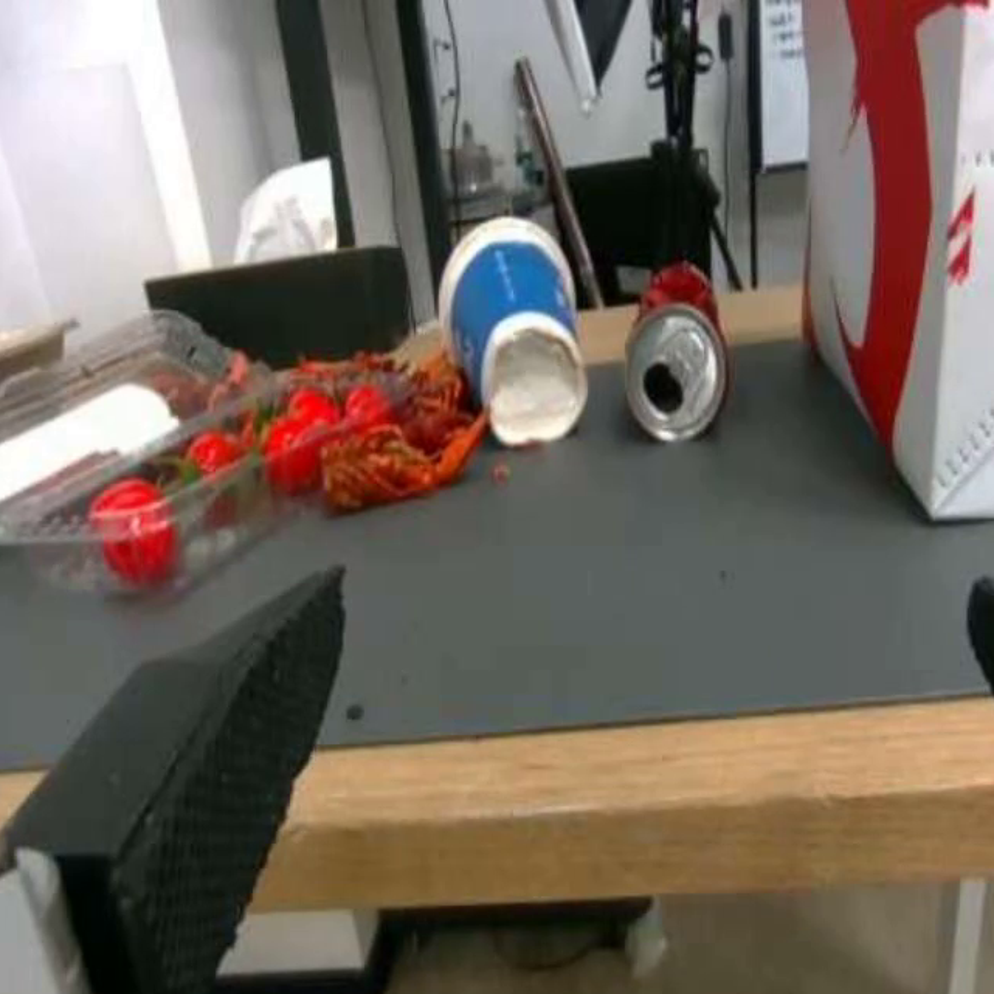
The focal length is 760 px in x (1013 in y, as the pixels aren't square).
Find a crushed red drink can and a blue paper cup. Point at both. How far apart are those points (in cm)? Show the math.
Crushed red drink can: pixel (678, 369), depth ≈ 39.9 cm
Blue paper cup: pixel (507, 300), depth ≈ 42.9 cm
Gap across the image ≈ 10.0 cm
Depth gap = 42.9 − 39.9 = 3.0 cm
Straight-line distance = √(gap across the image² + depth gap²) = √(10.0² + 3.0²) = 10.4 cm
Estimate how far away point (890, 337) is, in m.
0.30
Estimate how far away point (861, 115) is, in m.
0.32
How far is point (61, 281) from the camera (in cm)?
80.4
